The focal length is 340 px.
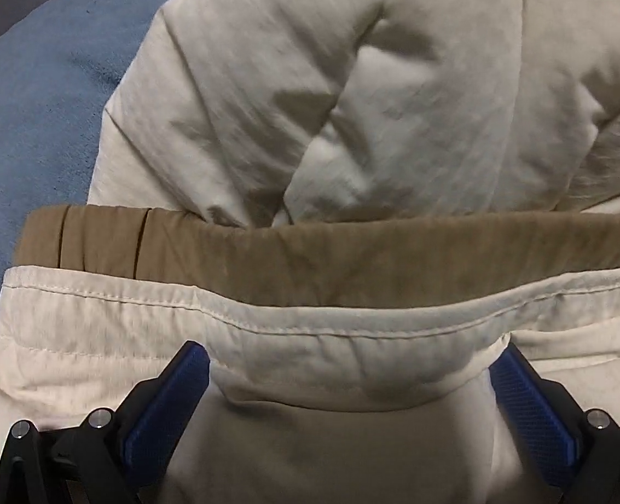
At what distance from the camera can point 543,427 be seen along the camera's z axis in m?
0.062

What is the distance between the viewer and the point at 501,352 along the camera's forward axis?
0.311ft

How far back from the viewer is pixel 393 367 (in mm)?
101

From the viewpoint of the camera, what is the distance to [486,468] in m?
0.081

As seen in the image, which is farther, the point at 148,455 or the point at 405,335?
the point at 405,335

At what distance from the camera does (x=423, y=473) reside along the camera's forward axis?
3.33 inches

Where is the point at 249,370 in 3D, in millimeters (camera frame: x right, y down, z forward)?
(-22, 42, 115)

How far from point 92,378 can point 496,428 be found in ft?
0.520

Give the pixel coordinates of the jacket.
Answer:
(405, 115)

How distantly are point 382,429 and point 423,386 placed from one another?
2.0 cm

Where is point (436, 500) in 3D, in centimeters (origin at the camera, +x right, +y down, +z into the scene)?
(3.6, 7.7, 7.8)

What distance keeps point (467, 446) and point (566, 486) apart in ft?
0.148

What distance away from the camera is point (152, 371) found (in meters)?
0.119

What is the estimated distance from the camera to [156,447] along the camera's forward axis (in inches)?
2.80

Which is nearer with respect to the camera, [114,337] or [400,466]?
[400,466]

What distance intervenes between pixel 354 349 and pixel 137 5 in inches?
13.18

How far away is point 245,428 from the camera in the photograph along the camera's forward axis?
10.4 cm

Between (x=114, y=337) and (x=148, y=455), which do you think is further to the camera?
(x=114, y=337)
